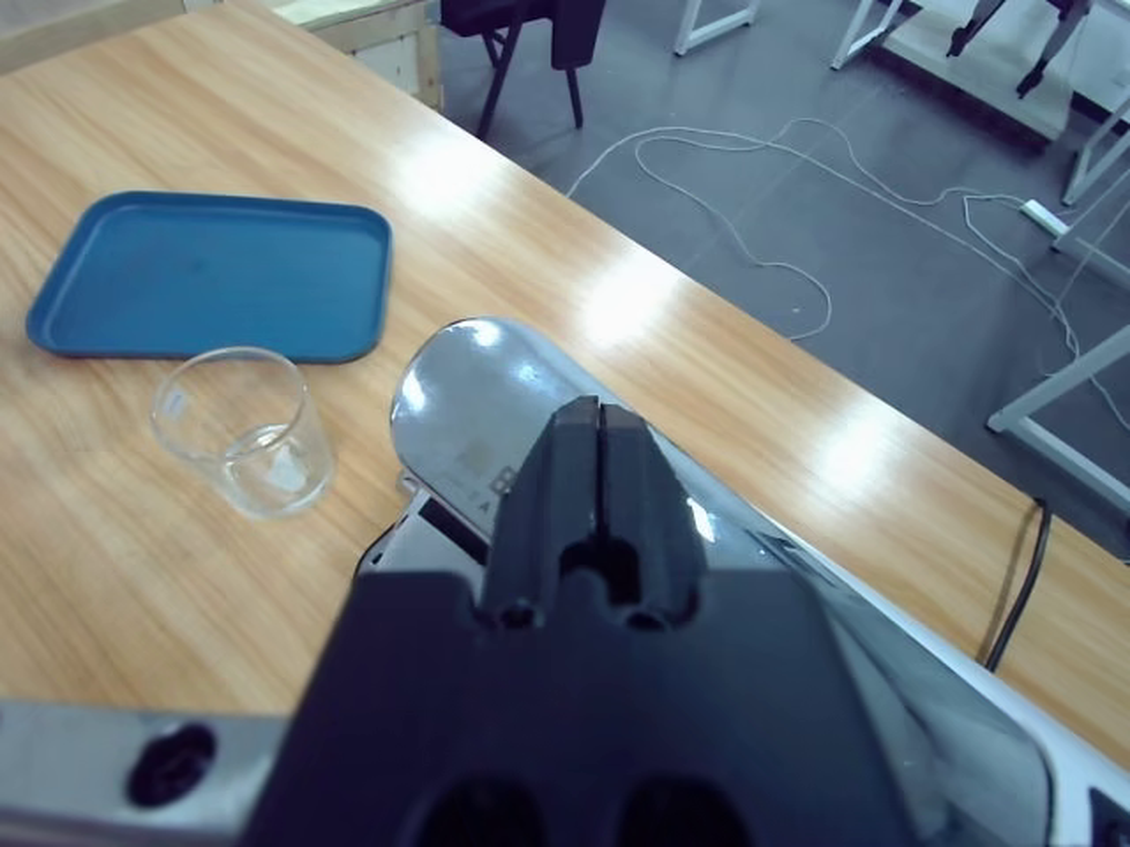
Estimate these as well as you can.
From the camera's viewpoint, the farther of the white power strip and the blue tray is the white power strip.
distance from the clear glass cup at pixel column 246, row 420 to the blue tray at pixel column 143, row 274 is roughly 168 mm
